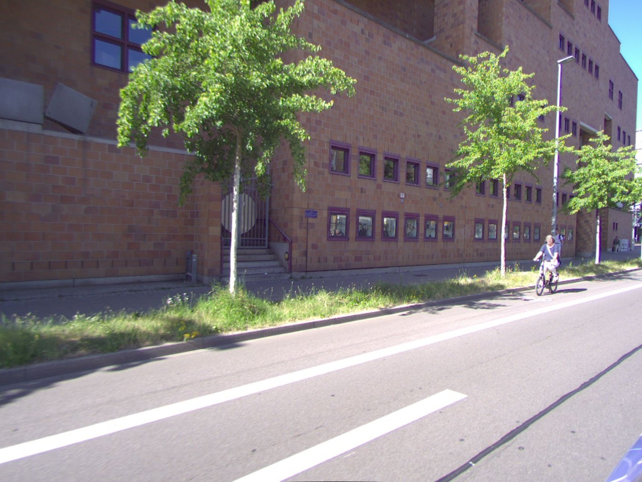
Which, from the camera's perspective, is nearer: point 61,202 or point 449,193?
point 61,202

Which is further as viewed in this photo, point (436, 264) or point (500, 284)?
point (436, 264)

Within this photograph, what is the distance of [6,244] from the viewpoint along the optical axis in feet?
27.6

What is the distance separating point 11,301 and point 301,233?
6729 mm

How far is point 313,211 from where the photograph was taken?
39.1 ft

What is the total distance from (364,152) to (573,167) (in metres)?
14.0

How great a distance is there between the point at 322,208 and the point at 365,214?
6.09 feet

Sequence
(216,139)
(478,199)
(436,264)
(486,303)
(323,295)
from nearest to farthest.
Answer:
(216,139)
(323,295)
(486,303)
(436,264)
(478,199)

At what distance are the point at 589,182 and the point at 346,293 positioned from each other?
55.9 feet

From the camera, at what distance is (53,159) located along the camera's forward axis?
883 centimetres

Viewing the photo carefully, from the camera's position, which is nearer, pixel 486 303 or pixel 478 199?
pixel 486 303

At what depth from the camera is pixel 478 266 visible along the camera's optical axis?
675 inches

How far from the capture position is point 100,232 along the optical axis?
9.43 m

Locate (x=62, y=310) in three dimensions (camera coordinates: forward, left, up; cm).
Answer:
(689, 435, -112)

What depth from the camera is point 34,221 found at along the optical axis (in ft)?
28.4

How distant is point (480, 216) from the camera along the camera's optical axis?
17.7 m

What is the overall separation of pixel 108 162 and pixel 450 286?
29.8 ft

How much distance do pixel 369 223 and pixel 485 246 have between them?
7264mm

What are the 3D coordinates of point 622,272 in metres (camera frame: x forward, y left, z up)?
(18.32, -14.26, -1.42)

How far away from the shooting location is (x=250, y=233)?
44.6 ft

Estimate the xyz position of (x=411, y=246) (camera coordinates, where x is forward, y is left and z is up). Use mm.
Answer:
(14782, -3404, -207)

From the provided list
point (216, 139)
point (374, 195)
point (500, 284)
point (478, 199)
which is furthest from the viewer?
point (478, 199)

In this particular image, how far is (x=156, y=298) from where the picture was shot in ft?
26.1
